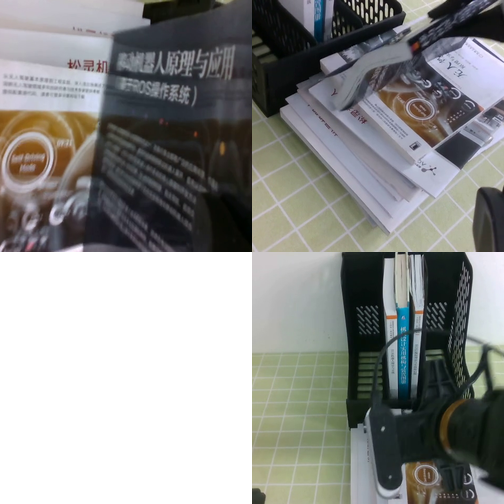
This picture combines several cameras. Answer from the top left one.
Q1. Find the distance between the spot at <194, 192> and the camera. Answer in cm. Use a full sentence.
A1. The distance from the camera to the spot at <194, 192> is 13.8 cm.

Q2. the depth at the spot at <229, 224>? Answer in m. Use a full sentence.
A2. The spot at <229, 224> has a depth from the camera of 0.091 m.

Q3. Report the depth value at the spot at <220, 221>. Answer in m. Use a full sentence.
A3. The spot at <220, 221> is at a depth of 0.093 m.

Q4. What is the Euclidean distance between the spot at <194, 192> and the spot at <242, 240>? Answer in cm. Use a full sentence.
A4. Between the spot at <194, 192> and the spot at <242, 240>, the distance is 5.4 cm.

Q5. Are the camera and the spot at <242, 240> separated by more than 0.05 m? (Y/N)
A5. Y

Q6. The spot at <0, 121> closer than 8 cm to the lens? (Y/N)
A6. N

